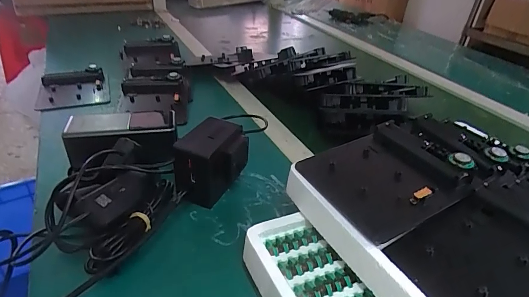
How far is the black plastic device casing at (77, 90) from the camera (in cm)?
60.5
